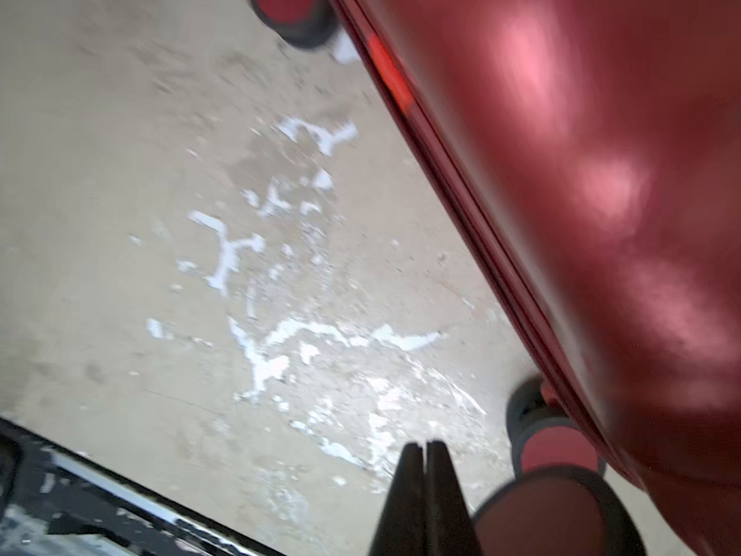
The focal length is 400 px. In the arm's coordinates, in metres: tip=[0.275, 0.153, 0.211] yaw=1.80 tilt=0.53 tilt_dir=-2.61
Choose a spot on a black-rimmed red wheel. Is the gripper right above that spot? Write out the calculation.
Black-rimmed red wheel: pixel (289, 1)
Spot straight below the gripper: (469, 325)
Error right in the image ≈ -0.118 m
Error up in the image ≈ 0.208 m
Image right, in the arm's axes = (cos(yaw), sin(yaw)) = (cos(1.80), sin(1.80)) = (-0.227, 0.974)
Image up, in the arm's axes = (-sin(yaw), cos(yaw)) = (-0.974, -0.227)
Move = error right × image right + error up × image up = -0.118 × (-0.227, 0.974) + 0.208 × (-0.974, -0.227) = (-0.176, -0.162) m
New position = tip + move = (0.275, 0.153) + (-0.176, -0.162) = (0.099, -0.009) m
Length of the move = √((-0.176)² + (-0.162)²) = 0.239 m
Lined up (within 0.02 m)? 0.239 ≥ 0.02, so no
